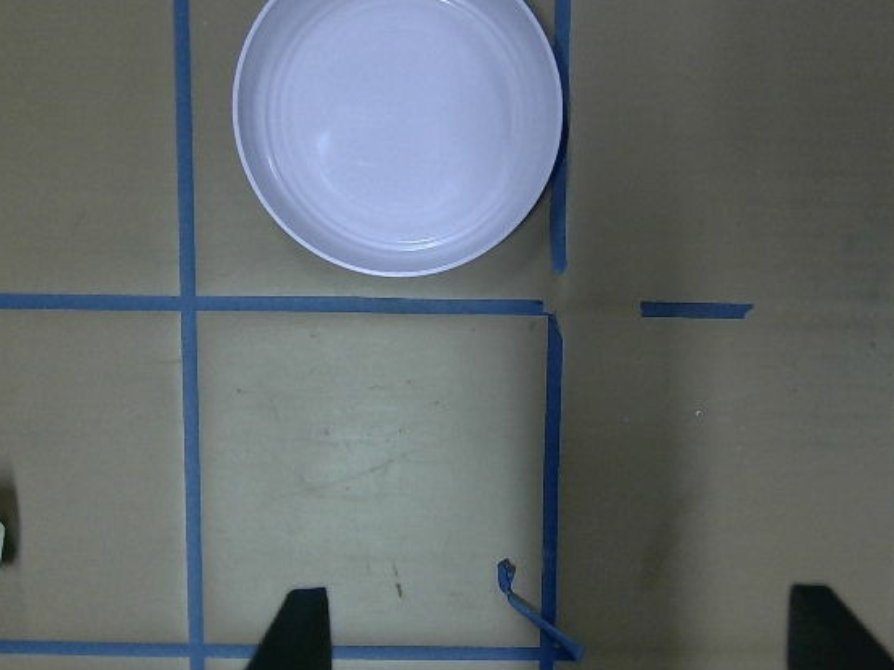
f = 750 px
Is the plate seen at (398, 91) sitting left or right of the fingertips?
Left, judging by the image.
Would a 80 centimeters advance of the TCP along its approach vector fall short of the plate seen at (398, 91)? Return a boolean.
False
